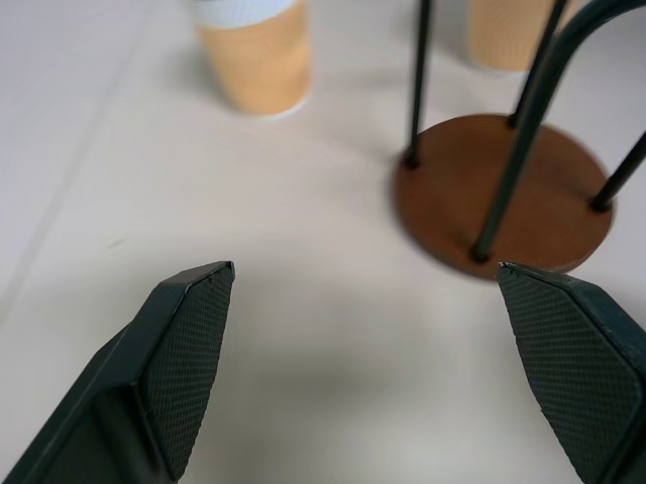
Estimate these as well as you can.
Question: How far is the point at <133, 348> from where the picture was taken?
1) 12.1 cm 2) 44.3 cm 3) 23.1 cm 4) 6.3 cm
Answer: 4)

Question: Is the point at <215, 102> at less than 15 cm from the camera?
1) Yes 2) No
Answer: 2)

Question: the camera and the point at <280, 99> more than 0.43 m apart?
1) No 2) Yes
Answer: 1)

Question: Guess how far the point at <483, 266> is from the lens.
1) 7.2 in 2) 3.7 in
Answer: 1)

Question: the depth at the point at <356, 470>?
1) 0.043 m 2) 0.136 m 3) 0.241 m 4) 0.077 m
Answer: 2)

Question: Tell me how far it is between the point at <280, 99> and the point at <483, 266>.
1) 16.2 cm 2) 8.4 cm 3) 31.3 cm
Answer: 1)

